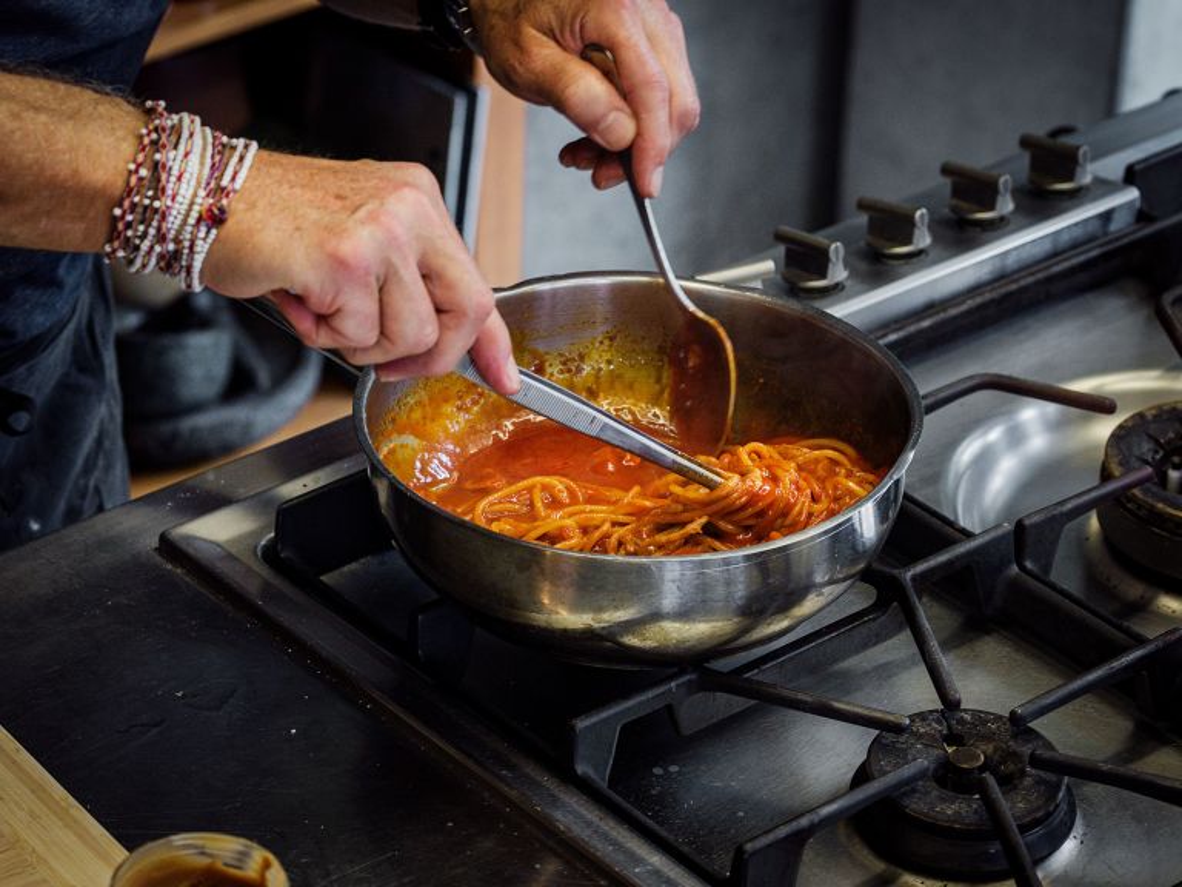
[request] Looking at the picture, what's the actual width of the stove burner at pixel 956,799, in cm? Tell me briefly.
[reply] About 8.6 cm.
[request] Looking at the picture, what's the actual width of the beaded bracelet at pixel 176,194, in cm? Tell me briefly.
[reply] About 4.3 cm.
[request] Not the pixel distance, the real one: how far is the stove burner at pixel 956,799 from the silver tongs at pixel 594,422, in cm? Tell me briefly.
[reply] Just about 23.1 cm.
